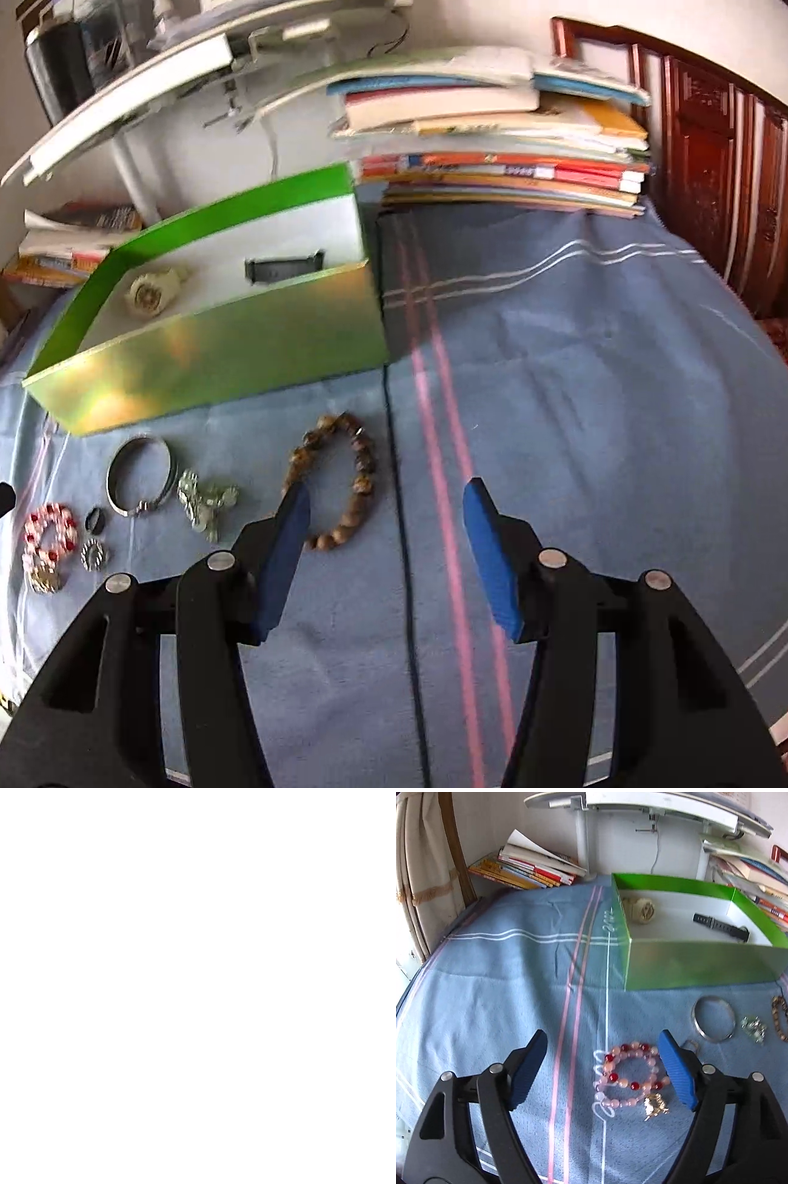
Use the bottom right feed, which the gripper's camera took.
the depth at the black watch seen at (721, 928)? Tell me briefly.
The black watch seen at (721, 928) has a depth from the camera of 0.256m.
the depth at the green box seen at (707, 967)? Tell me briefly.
The green box seen at (707, 967) has a depth from the camera of 0.175m.
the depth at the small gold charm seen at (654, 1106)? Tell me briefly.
The small gold charm seen at (654, 1106) has a depth from the camera of 0.130m.
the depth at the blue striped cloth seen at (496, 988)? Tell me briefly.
The blue striped cloth seen at (496, 988) has a depth from the camera of 0.228m.
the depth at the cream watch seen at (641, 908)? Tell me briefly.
The cream watch seen at (641, 908) has a depth from the camera of 0.267m.
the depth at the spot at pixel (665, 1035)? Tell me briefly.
The spot at pixel (665, 1035) has a depth from the camera of 0.099m.
